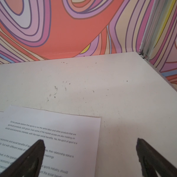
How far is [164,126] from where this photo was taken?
183 millimetres

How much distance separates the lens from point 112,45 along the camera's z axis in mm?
409

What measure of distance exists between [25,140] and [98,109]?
143 mm

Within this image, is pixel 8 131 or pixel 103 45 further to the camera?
pixel 103 45

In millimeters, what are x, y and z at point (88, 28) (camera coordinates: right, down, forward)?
(-1, -204, 361)

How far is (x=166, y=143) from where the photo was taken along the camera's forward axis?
163 mm

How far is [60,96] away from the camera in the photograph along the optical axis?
0.246m

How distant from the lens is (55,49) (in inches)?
15.53

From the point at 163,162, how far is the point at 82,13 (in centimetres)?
39.3

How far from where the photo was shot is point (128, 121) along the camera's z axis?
0.634 ft

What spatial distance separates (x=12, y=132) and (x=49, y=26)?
32.1 centimetres

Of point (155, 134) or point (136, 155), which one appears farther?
point (155, 134)

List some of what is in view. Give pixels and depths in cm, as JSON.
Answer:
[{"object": "files", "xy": [52, 130], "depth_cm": 18.7}]

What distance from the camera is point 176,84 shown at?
1.037 feet

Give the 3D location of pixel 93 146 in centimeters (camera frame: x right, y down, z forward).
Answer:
(0.9, 9.0, 16.5)

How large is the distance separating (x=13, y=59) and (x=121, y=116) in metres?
0.448

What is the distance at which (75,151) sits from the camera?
161 mm

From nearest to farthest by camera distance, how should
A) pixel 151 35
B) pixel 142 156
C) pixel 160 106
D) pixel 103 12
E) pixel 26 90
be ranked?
pixel 142 156 → pixel 160 106 → pixel 26 90 → pixel 103 12 → pixel 151 35
